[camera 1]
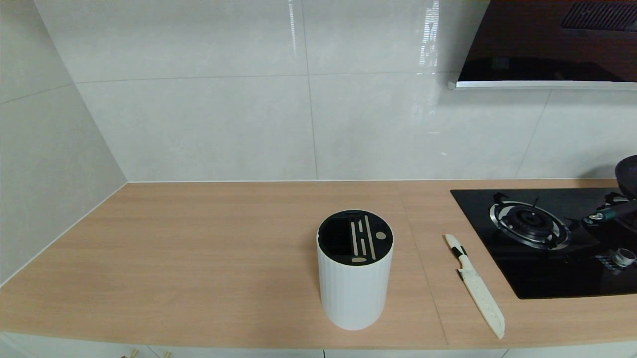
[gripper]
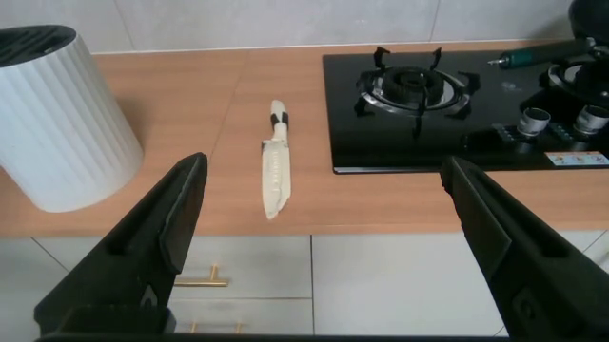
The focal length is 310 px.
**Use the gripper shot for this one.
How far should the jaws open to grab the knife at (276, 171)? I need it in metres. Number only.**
0.040

